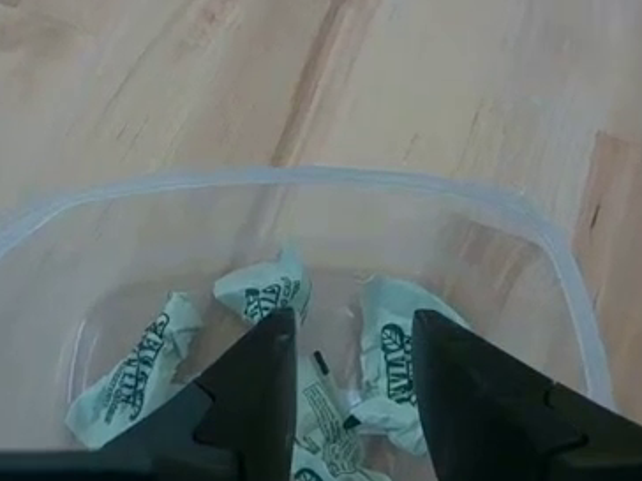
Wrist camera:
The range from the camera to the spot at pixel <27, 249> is 17.0 centimeters.
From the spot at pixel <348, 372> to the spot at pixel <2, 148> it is 13.0 centimeters.
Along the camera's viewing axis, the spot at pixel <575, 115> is 20.0 centimeters out.
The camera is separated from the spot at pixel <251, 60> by 19.7 centimeters.
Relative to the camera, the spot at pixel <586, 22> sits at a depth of 21.3 centimeters.
